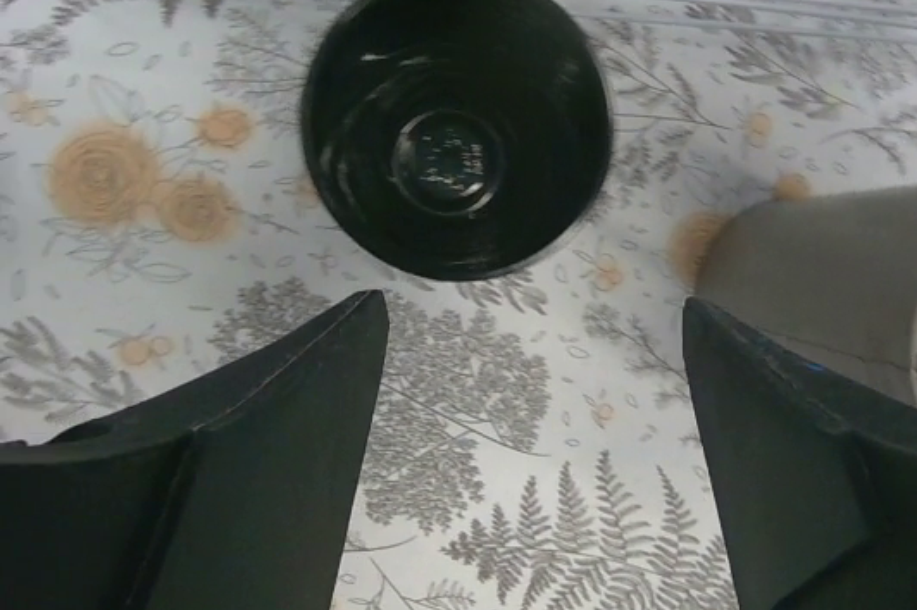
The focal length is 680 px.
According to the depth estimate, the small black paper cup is 275 millimetres from the camera.
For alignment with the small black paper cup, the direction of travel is left.
